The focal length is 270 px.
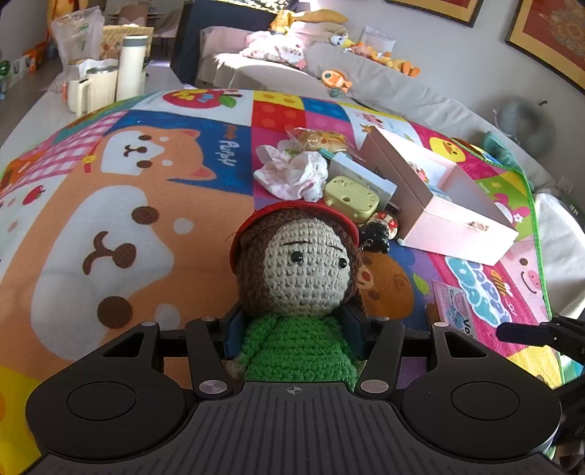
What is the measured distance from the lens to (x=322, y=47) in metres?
1.593

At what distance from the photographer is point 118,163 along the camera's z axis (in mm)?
232

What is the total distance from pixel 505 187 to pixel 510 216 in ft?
0.328

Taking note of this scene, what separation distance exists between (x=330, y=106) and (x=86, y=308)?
562 mm

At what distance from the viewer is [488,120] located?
105.4cm

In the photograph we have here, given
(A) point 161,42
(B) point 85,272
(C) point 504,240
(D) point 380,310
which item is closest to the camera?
(B) point 85,272

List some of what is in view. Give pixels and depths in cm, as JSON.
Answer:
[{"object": "red hat", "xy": [298, 206], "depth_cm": 14.3}, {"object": "colourful cartoon play mat", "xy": [110, 227], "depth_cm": 17.4}]

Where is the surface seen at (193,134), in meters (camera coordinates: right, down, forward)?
(-0.130, -0.139, 0.322)

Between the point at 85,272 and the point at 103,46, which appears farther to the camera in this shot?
the point at 103,46

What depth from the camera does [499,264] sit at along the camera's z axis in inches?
13.97

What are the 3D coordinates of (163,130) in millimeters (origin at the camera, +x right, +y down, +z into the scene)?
(-169, -144, 308)

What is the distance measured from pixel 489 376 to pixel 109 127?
426 mm

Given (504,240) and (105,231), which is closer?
(105,231)

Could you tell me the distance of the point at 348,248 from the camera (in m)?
0.141

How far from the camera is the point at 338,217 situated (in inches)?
5.69

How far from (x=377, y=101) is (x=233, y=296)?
1.521m

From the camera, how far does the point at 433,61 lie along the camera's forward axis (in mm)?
1215

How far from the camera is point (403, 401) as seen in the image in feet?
0.177
